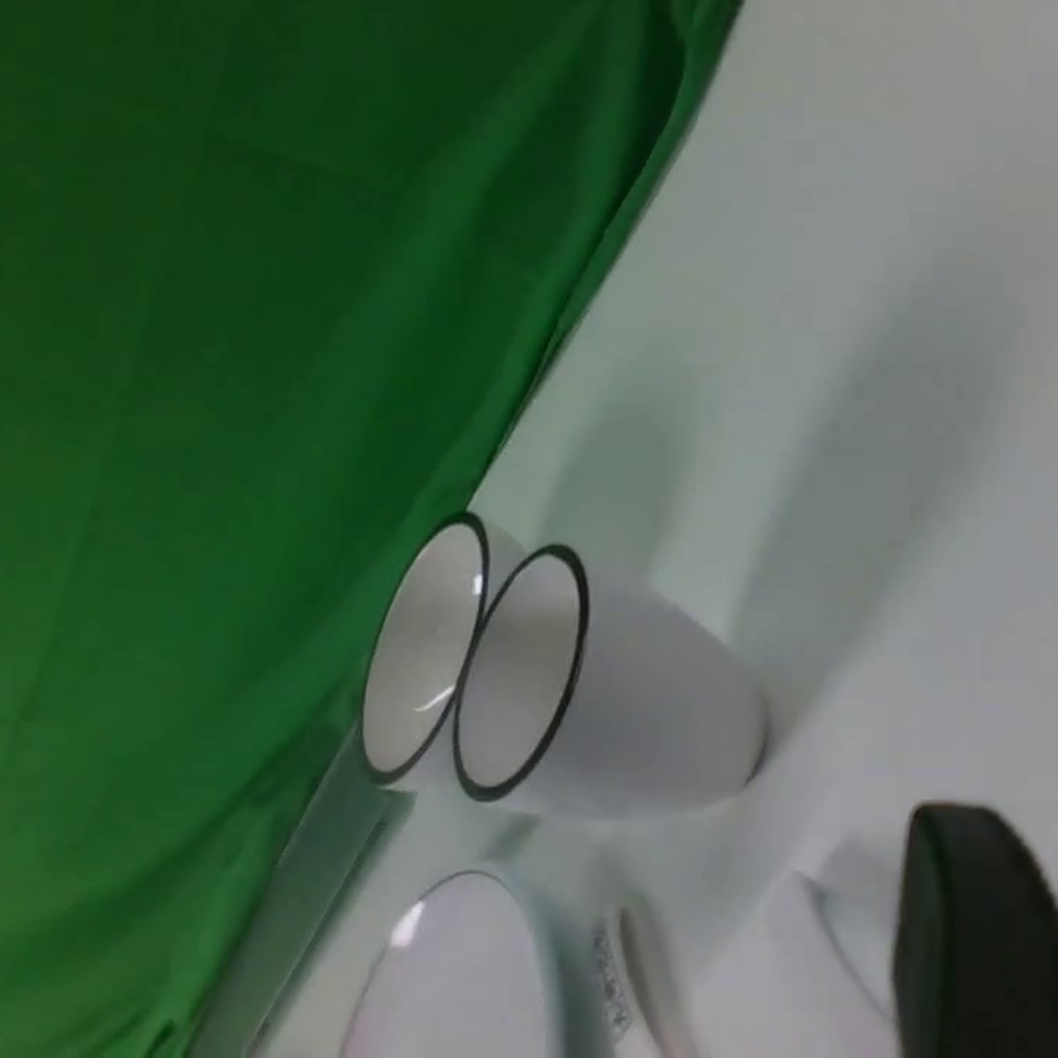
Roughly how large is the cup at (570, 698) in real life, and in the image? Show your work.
Real size ≈ 9.4 cm
Endpoints: (471, 646), (739, 788)
Size in the image = √((739 - 471)² + (788 - 646)²) = 303 px
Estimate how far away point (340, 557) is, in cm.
69.8
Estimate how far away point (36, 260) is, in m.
0.599
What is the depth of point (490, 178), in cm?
62.9
